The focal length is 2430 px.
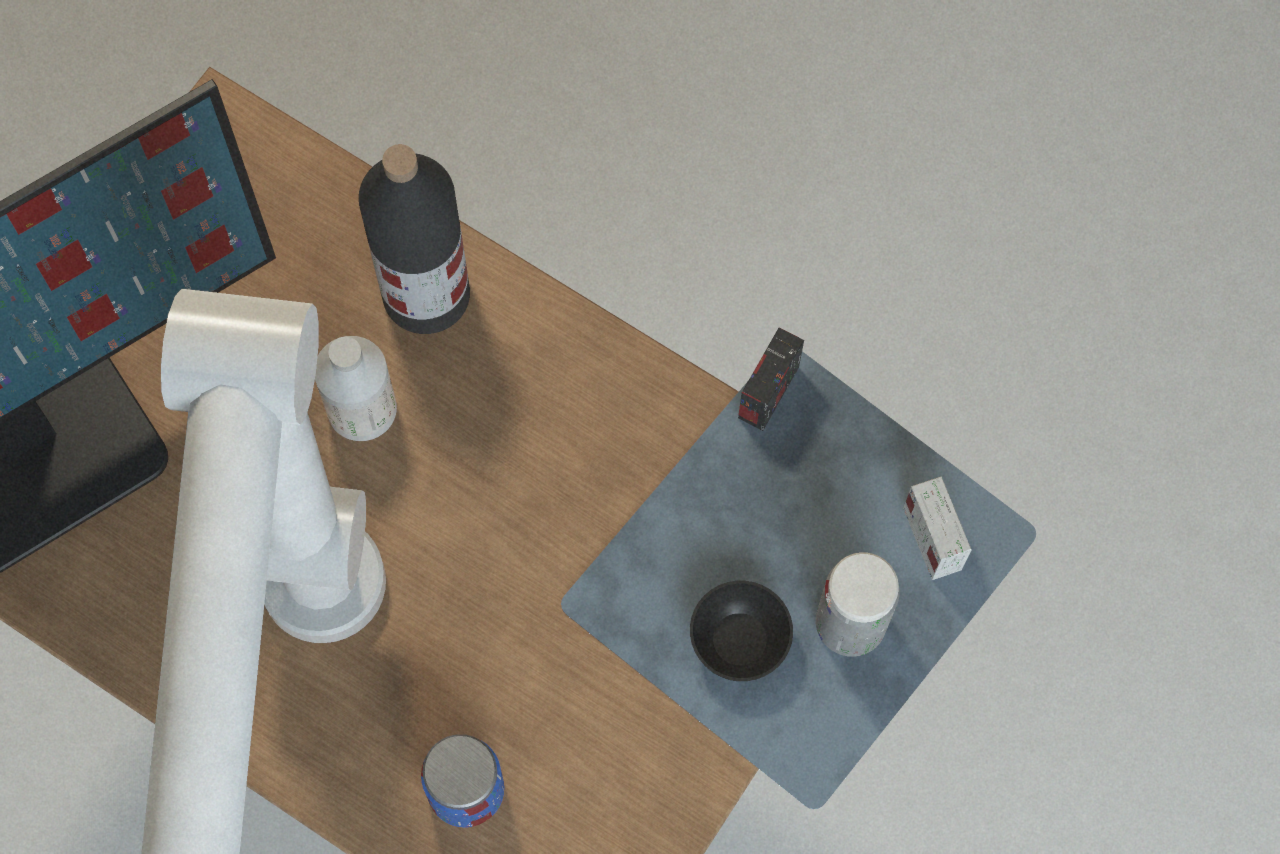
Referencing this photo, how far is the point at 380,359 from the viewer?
7.502ft

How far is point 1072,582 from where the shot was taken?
3.20m

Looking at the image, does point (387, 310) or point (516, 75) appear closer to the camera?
point (387, 310)

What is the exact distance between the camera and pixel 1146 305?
3332mm

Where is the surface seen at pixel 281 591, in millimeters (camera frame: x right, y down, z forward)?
(-338, 155, 2295)

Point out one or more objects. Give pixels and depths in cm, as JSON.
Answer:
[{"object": "bowl", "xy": [741, 631], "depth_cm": 231.6}, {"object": "bottle", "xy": [415, 240], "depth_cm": 220.0}]

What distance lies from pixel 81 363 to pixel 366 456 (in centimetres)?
29.3

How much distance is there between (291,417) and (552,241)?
5.229 feet

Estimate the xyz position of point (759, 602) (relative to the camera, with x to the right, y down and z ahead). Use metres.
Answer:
(0.114, 0.167, 2.313)

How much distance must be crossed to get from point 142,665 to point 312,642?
162 millimetres

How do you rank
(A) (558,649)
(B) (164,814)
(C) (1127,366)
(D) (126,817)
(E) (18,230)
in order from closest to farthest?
(B) (164,814), (E) (18,230), (A) (558,649), (D) (126,817), (C) (1127,366)

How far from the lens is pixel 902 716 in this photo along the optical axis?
3143mm

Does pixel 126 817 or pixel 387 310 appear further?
pixel 126 817

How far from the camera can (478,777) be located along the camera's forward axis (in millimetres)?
2179

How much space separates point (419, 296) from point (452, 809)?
0.49m

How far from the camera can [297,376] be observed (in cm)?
177.5

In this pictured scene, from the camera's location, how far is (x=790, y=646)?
89.66 inches

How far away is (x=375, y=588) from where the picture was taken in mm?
2297
